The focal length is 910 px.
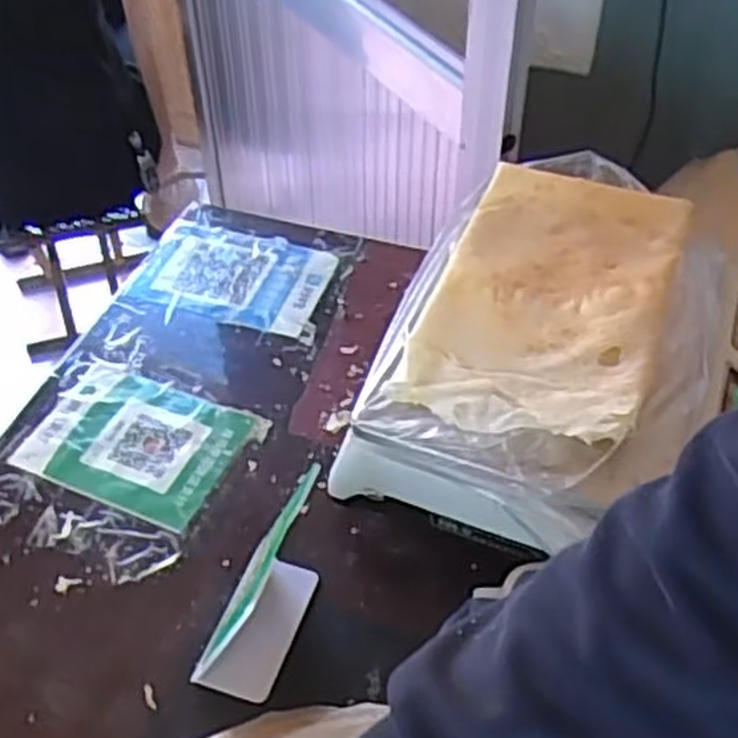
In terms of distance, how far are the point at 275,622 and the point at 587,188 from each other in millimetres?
437

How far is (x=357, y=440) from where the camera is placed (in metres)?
0.660

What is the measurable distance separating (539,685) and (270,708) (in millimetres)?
300

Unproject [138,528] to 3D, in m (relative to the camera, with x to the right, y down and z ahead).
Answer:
(-0.185, 0.128, 0.734)

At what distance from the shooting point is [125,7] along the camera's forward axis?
5.788 feet

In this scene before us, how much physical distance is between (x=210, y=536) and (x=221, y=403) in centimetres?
13.9

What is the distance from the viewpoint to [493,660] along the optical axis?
1.296 ft

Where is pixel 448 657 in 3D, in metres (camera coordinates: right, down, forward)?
(0.037, 0.134, 0.421)

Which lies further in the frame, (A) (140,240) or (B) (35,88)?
(A) (140,240)

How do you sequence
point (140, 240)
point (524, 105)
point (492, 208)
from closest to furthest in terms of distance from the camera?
point (492, 208), point (524, 105), point (140, 240)

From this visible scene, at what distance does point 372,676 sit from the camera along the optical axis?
653mm

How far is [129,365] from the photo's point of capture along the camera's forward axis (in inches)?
33.76

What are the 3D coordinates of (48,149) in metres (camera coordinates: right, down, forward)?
(-0.579, -0.396, 1.659)

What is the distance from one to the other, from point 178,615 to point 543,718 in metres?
0.374

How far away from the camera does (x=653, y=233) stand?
757 millimetres

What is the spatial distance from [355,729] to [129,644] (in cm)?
22.1

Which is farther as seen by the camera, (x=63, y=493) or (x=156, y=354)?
(x=156, y=354)

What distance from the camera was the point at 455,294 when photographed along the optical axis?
0.720 metres

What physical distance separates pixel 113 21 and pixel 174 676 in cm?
146.6

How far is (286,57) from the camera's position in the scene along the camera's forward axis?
5.592 ft

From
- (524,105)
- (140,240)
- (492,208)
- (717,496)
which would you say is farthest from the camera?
(140,240)

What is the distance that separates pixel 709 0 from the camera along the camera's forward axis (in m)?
1.286

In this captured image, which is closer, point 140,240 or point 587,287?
point 587,287
